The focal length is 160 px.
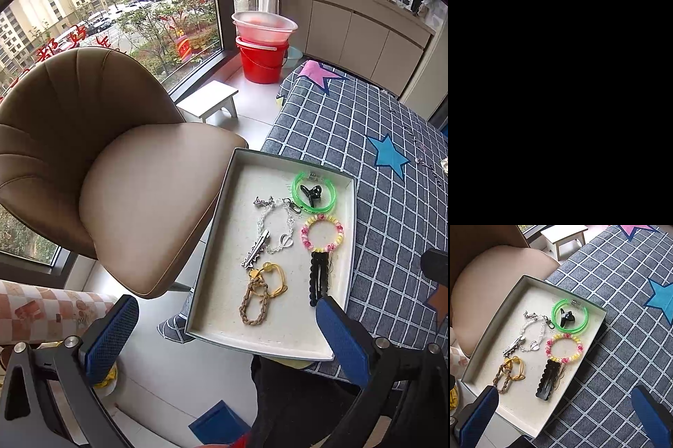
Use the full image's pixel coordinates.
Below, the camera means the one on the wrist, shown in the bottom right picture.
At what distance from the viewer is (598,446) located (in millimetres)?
263

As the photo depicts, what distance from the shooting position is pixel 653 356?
0.30 metres

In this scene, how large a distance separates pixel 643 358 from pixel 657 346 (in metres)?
0.04

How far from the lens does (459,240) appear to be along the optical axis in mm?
492

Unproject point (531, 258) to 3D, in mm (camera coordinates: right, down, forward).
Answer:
(-116, -301, 550)

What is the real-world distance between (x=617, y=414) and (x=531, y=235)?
1.14 meters

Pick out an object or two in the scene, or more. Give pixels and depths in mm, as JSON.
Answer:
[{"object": "white stool", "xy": [565, 234], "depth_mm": 883}, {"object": "blue checked tablecloth", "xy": [645, 346], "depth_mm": 304}]

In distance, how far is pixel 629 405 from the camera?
0.28 metres

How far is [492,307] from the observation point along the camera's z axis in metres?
0.51

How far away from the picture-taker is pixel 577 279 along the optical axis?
0.36m

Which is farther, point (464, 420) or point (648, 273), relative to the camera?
point (648, 273)

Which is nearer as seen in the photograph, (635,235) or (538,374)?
(538,374)

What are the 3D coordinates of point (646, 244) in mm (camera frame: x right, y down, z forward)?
(258, -286, 372)

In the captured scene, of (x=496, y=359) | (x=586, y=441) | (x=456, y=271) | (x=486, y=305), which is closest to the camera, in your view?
(x=586, y=441)

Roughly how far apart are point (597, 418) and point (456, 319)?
613mm

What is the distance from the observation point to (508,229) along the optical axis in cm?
50.6

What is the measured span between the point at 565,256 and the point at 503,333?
96.9 centimetres

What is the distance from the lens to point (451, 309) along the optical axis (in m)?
0.56
